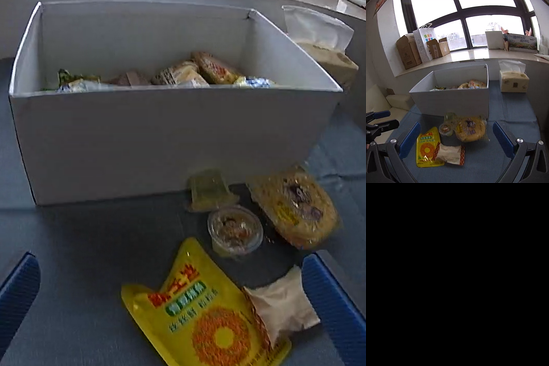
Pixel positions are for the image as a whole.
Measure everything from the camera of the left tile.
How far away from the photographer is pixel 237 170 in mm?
309

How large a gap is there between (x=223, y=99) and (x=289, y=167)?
141 millimetres

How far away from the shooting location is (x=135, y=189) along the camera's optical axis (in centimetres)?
28.8

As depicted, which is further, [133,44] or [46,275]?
[133,44]

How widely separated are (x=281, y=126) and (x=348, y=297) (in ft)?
0.710

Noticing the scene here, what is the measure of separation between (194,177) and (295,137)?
0.354ft

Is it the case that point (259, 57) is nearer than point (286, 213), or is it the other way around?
point (286, 213)

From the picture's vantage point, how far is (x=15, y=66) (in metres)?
0.204

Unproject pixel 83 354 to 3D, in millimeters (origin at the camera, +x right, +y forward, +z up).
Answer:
(-69, 196, -124)

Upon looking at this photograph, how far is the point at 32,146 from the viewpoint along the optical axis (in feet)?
0.717

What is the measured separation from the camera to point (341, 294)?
0.084 meters

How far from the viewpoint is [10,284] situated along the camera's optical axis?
8.5 centimetres

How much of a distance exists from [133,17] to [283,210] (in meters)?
0.285

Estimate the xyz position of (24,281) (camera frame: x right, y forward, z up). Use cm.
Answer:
(-5.3, 9.4, -3.4)

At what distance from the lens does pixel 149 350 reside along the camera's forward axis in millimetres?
208

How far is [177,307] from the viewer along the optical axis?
21.0 cm

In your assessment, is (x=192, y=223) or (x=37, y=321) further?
(x=192, y=223)
